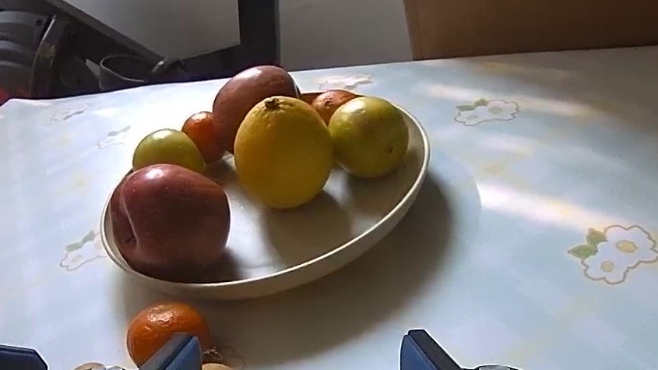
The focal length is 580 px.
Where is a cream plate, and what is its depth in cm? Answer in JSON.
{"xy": [276, 251], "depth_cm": 30.8}
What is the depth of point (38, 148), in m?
0.530
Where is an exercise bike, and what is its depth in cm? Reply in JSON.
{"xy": [29, 43], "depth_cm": 98.6}
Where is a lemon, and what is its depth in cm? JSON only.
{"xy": [285, 159], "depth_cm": 30.2}
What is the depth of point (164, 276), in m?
0.281
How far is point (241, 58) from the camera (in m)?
0.922
